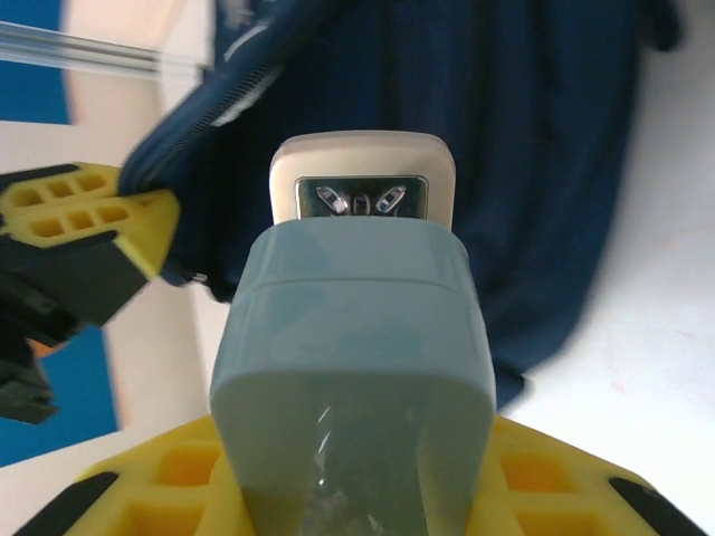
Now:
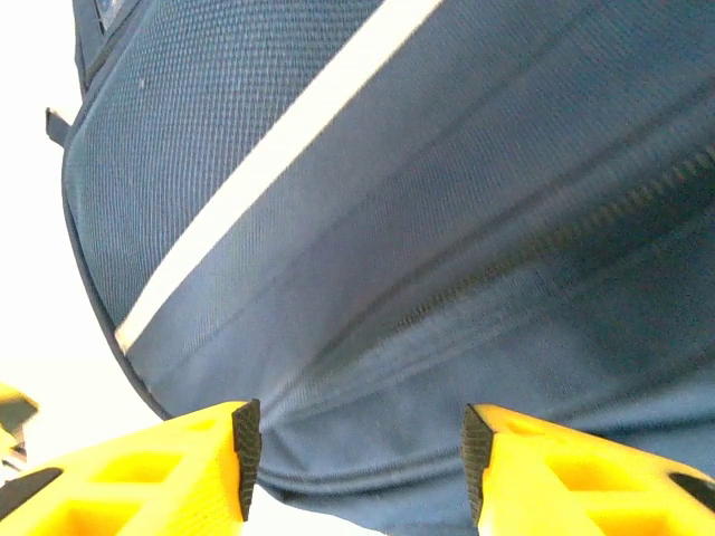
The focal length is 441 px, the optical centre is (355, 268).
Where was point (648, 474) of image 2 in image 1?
on the gripper
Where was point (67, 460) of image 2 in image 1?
on the gripper
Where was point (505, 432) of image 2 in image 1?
on the gripper
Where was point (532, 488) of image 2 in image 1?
on the gripper
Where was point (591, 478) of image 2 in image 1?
on the gripper
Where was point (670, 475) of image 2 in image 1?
on the gripper
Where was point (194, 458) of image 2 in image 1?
on the gripper
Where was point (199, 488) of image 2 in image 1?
on the gripper
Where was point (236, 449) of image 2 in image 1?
on the gripper
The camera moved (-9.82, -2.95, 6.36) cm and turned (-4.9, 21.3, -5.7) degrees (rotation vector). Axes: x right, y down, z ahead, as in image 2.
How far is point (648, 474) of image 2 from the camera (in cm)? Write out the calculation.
Match in image 1: it moves with the camera, so can't triangulate
Estimated depth ≈ 6.3 cm
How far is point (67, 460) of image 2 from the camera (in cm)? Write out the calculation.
Match in image 1: it moves with the camera, so can't triangulate
Estimated depth ≈ 6.6 cm
